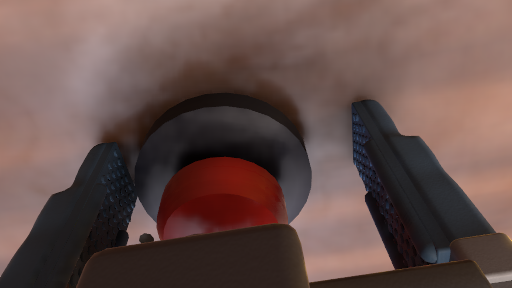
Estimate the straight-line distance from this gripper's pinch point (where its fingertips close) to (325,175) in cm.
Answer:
4.0

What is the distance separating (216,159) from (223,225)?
0.84 inches

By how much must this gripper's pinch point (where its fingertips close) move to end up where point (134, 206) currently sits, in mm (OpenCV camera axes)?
(-43, 23, 0)

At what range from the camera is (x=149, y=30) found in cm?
13.1

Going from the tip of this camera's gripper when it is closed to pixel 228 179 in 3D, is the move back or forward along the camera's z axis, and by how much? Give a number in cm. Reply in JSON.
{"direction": "back", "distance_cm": 4.0}

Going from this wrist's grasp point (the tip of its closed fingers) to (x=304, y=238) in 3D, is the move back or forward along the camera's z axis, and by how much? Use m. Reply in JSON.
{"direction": "forward", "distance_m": 0.029}

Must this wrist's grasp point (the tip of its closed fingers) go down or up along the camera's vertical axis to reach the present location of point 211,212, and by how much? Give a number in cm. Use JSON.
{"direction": "down", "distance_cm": 1.8}

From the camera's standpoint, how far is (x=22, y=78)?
137 mm

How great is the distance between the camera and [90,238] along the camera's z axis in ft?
0.394

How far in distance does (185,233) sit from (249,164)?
0.030m

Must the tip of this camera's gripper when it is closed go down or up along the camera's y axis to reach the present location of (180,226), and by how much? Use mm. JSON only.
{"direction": "down", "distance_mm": 23}

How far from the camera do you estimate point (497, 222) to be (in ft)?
0.615

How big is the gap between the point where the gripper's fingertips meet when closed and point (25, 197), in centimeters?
9.4

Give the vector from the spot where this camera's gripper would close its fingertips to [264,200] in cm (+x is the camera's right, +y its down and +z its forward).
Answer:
(1.0, 1.5, -3.8)

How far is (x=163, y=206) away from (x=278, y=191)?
3.7cm

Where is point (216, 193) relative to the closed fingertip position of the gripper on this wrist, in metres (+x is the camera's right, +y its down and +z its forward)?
(-0.005, 0.012, -0.042)

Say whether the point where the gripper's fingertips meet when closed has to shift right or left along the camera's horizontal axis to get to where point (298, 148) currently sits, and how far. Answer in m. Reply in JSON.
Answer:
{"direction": "right", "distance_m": 0.023}

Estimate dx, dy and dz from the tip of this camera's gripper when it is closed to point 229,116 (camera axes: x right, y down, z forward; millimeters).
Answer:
(-2, -12, -26)

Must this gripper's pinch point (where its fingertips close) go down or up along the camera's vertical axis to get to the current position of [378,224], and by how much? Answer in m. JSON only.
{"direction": "down", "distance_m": 0.023}

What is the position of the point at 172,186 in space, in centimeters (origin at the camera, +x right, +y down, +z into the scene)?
(-2.7, 1.4, 12.4)
